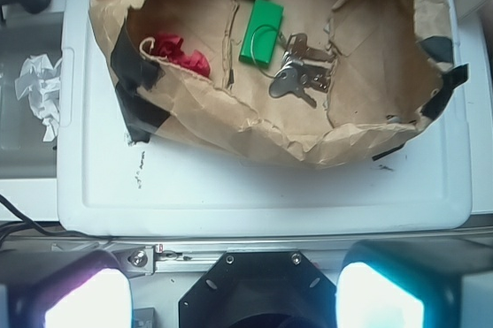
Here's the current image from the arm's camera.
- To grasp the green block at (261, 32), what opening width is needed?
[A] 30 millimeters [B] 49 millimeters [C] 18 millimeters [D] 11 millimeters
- A
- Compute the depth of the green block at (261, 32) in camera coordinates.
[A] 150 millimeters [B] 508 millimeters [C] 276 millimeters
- C
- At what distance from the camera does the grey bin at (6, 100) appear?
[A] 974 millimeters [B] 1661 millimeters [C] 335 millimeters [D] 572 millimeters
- C
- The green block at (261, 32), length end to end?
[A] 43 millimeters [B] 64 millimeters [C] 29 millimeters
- B
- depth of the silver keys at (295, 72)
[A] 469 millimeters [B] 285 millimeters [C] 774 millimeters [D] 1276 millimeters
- B
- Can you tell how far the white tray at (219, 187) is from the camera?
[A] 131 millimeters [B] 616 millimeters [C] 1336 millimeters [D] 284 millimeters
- D
